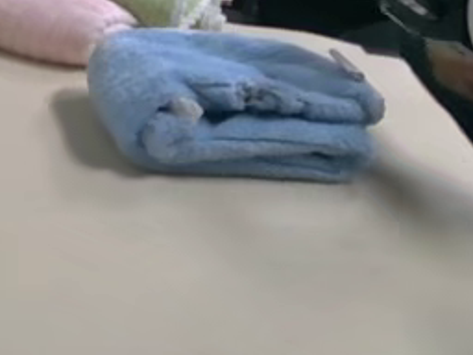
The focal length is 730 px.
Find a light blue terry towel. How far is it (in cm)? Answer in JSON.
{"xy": [189, 102], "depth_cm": 36.1}
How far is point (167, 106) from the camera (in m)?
0.363
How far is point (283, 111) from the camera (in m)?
0.384
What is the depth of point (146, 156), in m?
0.358
